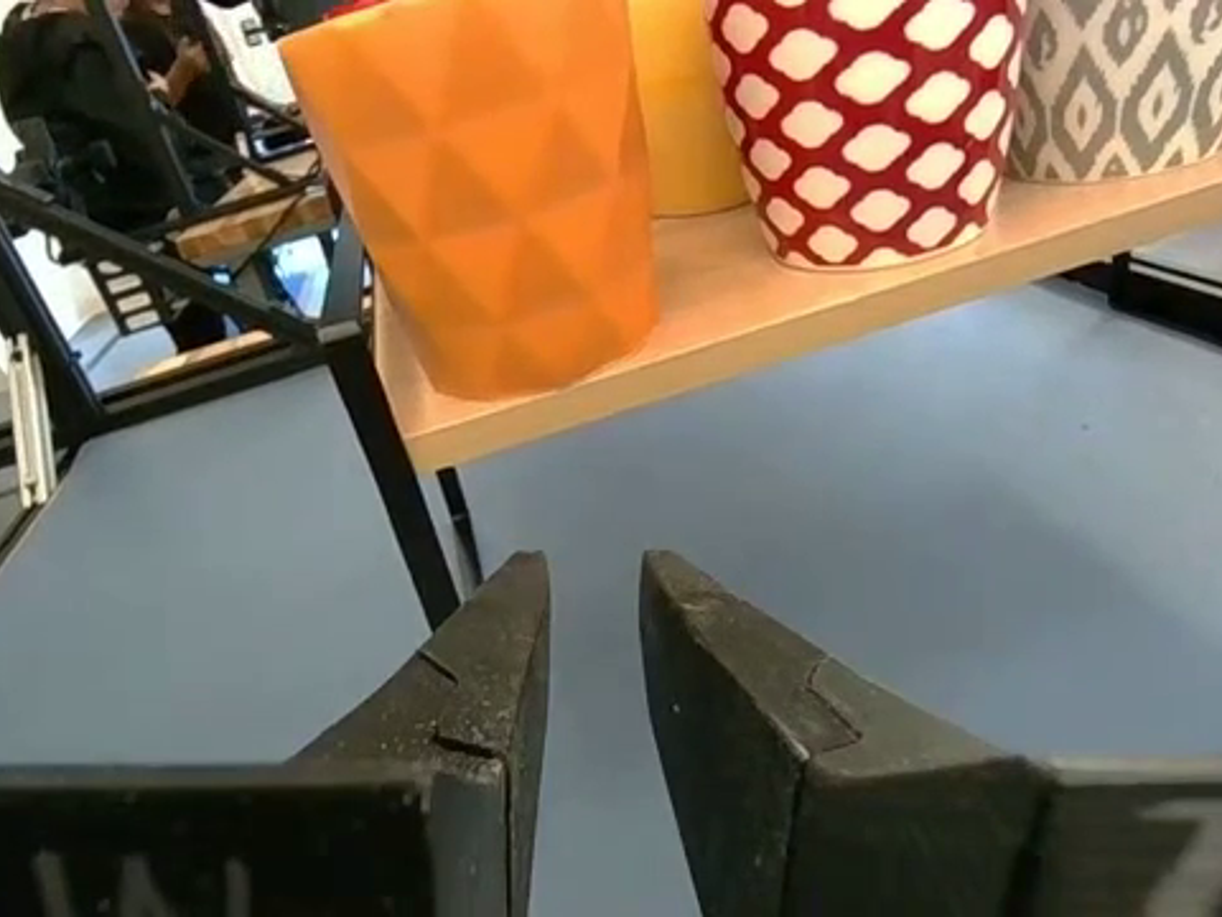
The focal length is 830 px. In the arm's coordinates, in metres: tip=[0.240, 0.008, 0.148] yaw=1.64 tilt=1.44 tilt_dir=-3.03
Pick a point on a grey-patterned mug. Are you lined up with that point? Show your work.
Grey-patterned mug: at (1149, 75)
Going straight down, the gripper lands: below the image
Error right in the image ≈ 0.167 m
Error up in the image ≈ 0.162 m
Image right, in the arm's axes = (cos(yaw), sin(yaw)) = (cos(1.64), sin(1.64)) = (-0.069, 0.998)
Image up, in the arm's axes = (-sin(yaw), cos(yaw)) = (-0.998, -0.069)
Move = error right * image right + error up * image up = 0.167 * (-0.069, 0.998) + 0.162 * (-0.998, -0.069) = (-0.173, 0.155) m
Target = tip + move = (0.240, 0.008) + (-0.173, 0.155) = (0.067, 0.163) m
Distance to move = sqrt((-0.173)^2 + 0.155^2) = 0.232 m
Lined up (within 0.02 m)? 0.232 >= 0.02, so no
